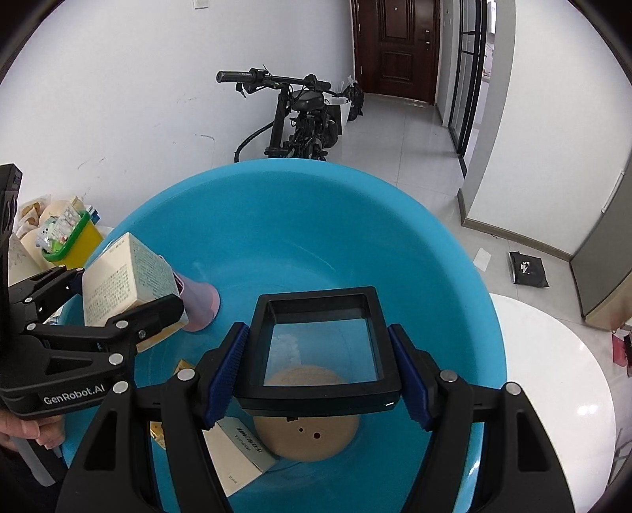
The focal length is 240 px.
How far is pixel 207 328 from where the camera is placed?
8.80 inches

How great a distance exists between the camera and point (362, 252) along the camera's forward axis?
191mm

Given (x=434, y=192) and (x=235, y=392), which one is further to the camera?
(x=434, y=192)

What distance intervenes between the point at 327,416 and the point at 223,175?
0.22m

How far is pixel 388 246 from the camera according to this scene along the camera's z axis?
166mm

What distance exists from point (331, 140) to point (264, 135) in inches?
27.62

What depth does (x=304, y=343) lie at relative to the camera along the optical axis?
0.12m

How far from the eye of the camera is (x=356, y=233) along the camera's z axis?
0.19 meters

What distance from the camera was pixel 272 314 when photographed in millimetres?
133

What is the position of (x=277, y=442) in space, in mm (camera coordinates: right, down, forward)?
(-26, 128, 139)

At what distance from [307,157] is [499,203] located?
3.656ft

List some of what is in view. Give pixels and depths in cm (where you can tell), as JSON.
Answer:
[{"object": "round tan disc", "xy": [306, 432], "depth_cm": 14.1}, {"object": "white booklet", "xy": [237, 454], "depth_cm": 11.4}, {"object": "white worktop", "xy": [553, 395]}, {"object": "pink cup", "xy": [200, 306], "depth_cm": 20.9}]

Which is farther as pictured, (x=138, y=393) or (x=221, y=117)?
(x=221, y=117)

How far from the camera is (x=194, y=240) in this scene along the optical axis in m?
0.24

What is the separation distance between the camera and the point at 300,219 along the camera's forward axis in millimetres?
222

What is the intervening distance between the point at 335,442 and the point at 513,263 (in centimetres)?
141.0

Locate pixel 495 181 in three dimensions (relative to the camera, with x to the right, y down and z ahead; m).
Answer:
(0.953, -0.433, 0.961)

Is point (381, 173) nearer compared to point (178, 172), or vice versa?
point (178, 172)
